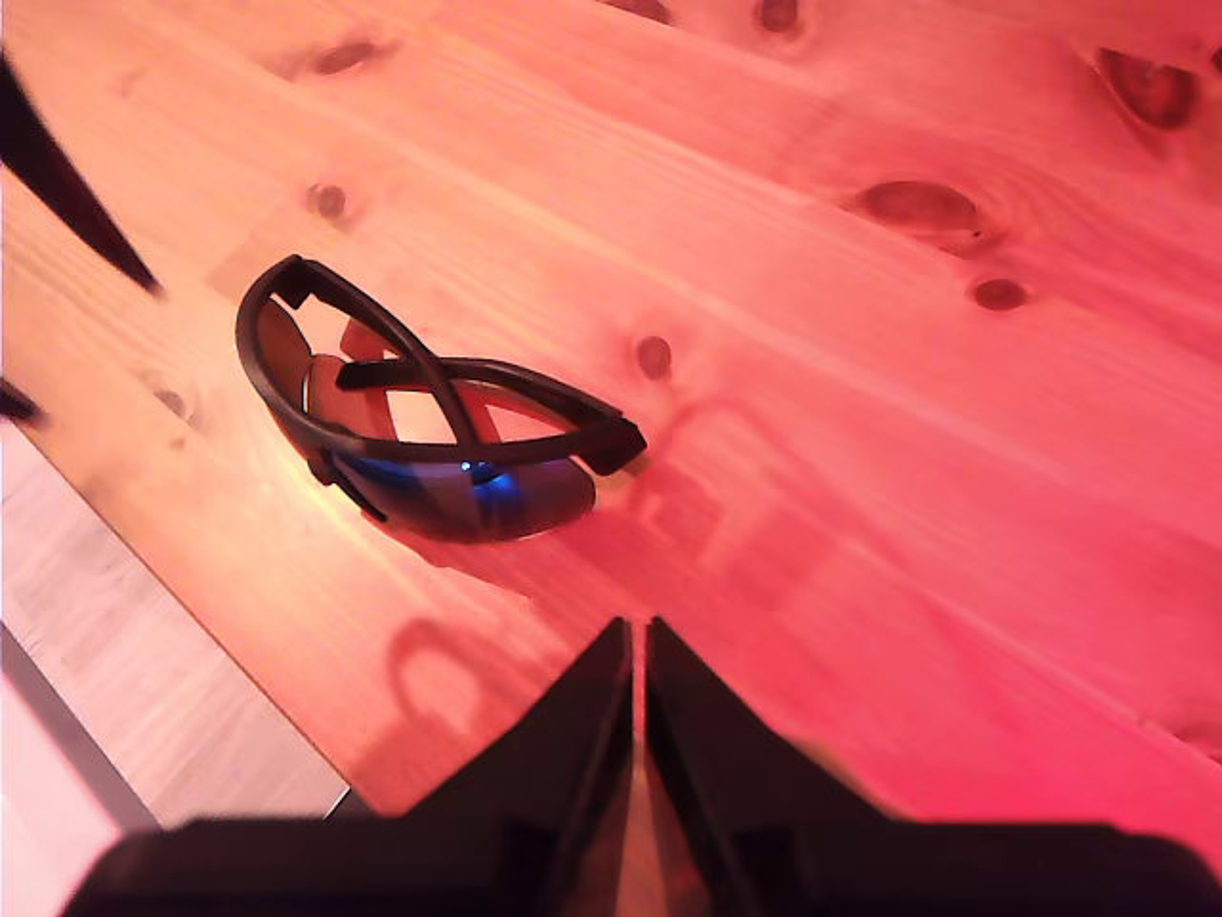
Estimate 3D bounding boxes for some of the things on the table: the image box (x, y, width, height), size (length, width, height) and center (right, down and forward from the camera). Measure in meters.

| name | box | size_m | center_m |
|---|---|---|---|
| black sunglasses | [237, 256, 410, 285] | [0.127, 0.064, 0.047] | [-0.060, -0.015, 0.258] |

